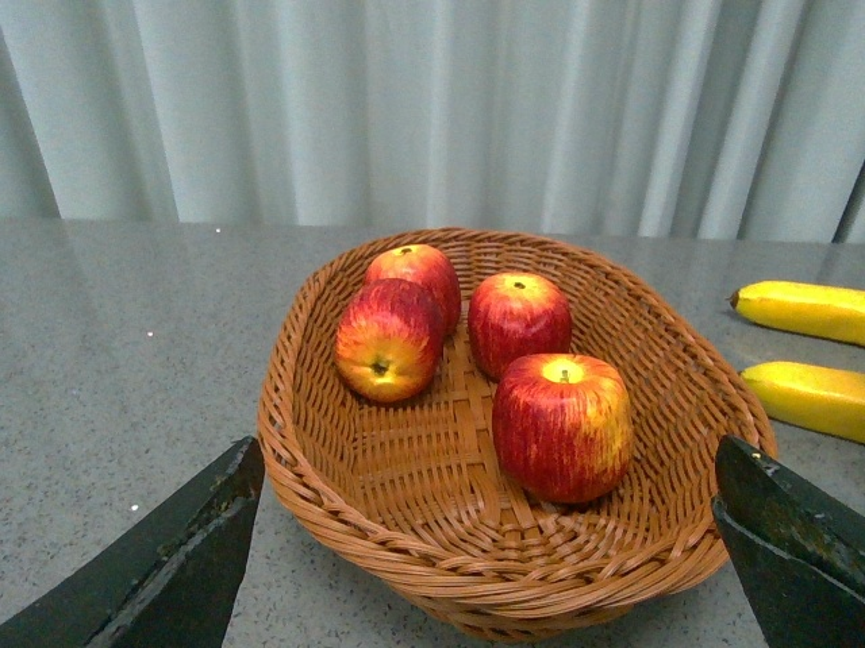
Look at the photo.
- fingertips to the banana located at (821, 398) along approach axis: 0.189 m.
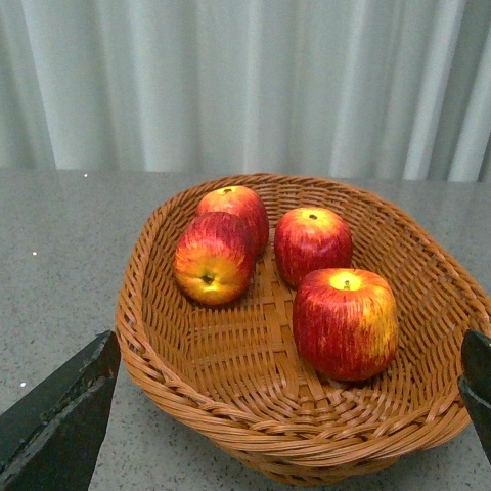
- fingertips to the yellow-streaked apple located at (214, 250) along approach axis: 0.189 m.
